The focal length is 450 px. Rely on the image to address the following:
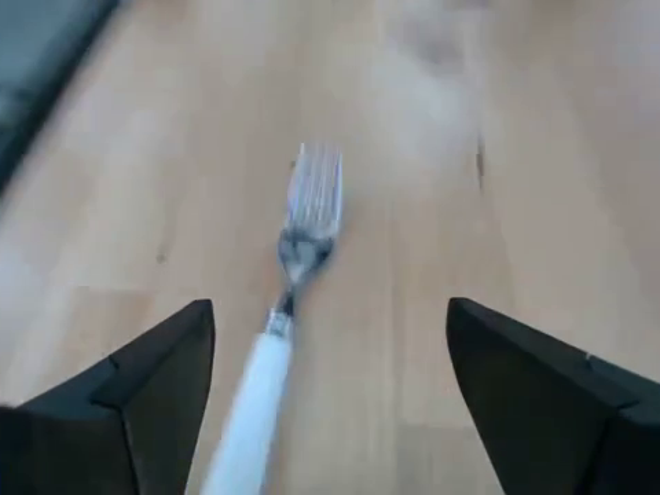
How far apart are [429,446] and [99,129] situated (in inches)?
9.04

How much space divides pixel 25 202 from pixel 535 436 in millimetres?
236

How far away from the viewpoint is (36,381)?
15.6cm

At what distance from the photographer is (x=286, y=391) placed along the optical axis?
0.15 meters

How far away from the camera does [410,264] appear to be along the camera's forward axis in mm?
186

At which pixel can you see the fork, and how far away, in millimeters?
(286, 323), 169 millimeters

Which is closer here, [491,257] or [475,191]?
[491,257]

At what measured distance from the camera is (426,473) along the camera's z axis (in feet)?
0.46

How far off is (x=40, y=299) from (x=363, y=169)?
155 mm

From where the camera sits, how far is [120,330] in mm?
168

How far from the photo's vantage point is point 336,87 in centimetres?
25.7

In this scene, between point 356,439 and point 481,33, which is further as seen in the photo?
point 481,33

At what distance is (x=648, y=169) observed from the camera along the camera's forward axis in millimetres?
215

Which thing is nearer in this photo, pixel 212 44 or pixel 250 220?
pixel 250 220

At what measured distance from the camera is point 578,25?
0.943 ft

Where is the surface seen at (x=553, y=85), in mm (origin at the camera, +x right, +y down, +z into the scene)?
(120, -87, 253)

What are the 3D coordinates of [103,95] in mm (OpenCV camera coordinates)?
(-139, -93, 261)

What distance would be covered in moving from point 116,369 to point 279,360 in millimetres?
96
